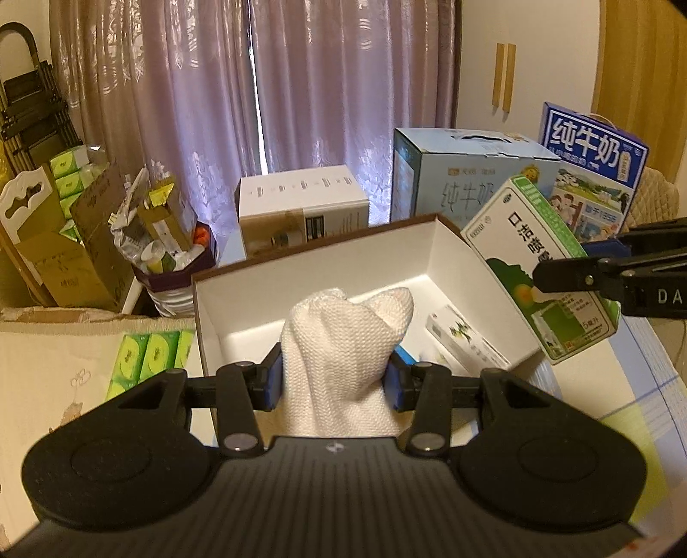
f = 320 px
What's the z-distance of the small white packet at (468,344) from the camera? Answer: 37.1 centimetres
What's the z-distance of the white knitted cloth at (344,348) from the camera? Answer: 11.9 centimetres
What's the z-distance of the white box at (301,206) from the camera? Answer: 42.2 centimetres
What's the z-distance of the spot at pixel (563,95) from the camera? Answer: 52.6 centimetres
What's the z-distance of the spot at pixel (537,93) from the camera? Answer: 62.0 centimetres
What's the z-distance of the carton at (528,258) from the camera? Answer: 16.7 centimetres
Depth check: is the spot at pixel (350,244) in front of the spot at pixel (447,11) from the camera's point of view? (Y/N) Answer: Y
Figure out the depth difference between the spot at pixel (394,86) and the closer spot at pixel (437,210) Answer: 68.9 centimetres
